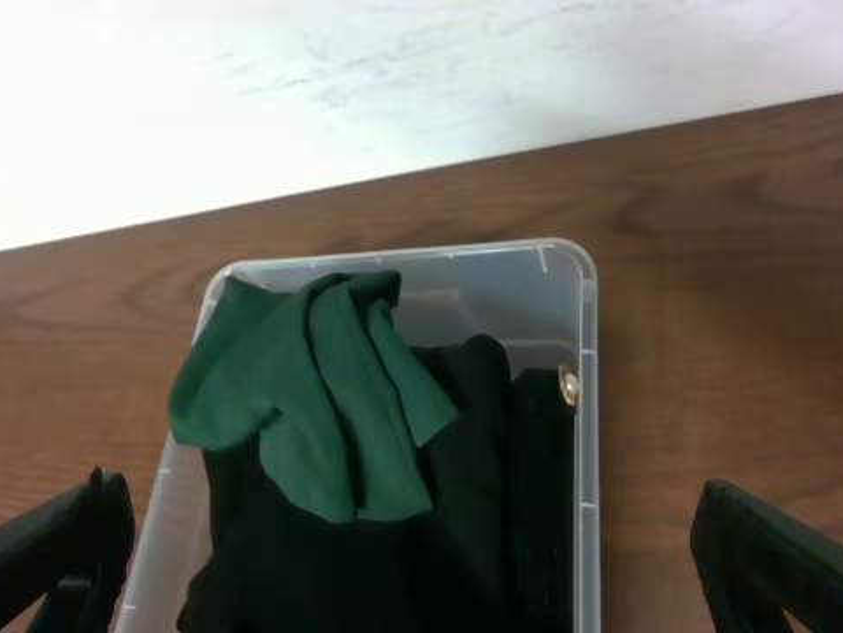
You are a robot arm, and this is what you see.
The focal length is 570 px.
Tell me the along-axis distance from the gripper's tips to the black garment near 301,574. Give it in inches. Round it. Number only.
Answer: 6
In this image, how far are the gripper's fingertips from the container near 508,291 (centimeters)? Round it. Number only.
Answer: 31
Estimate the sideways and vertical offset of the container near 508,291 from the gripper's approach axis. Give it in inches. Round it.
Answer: right by 3, down by 3
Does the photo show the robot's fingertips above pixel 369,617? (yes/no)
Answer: Yes
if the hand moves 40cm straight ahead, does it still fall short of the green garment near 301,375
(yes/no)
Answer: No
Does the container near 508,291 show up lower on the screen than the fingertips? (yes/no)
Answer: No
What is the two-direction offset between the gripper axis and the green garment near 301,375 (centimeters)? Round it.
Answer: left by 6, down by 10
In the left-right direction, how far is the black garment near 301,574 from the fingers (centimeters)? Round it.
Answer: left by 6
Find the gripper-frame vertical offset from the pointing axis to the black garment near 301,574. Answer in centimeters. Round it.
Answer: down by 20
